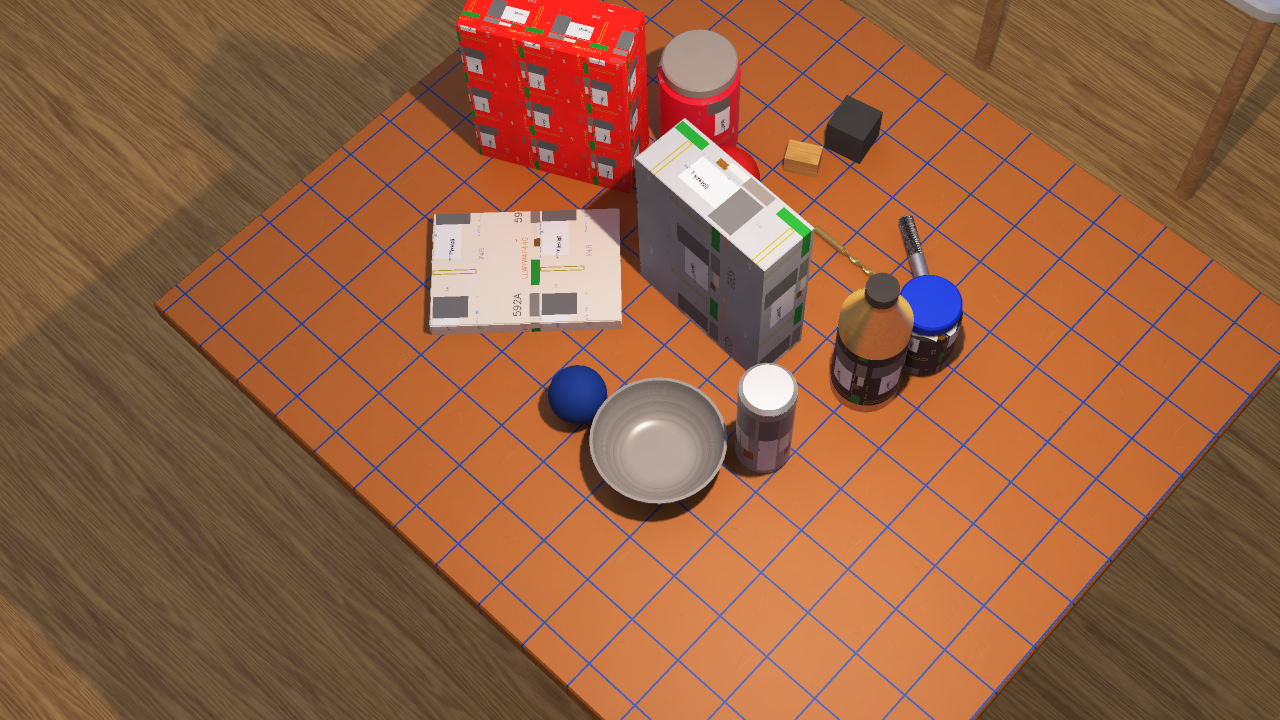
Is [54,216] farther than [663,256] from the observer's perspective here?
Yes

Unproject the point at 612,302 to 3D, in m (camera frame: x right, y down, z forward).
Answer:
(-0.027, -0.057, 1.716)

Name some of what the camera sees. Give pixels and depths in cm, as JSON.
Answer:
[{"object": "bottle", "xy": [871, 345], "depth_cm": 155.6}, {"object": "block", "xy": [803, 158], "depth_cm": 178.0}]

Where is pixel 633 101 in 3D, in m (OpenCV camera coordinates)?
(-0.006, -0.251, 1.689)

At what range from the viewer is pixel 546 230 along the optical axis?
5.759ft

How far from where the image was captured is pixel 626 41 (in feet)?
5.29

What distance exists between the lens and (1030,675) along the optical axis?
7.616 feet

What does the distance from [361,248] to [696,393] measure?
1.274 feet

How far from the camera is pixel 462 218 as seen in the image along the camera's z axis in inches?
69.46

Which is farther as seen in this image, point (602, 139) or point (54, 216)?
point (54, 216)

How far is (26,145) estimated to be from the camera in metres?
2.75

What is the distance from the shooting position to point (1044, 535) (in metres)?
1.61

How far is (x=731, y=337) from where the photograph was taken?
1.67 metres

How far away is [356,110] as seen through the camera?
9.081 ft

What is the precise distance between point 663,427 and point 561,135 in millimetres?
314

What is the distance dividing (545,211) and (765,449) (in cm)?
35.8

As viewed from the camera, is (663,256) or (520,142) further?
(520,142)

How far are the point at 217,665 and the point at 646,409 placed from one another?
97.2 cm
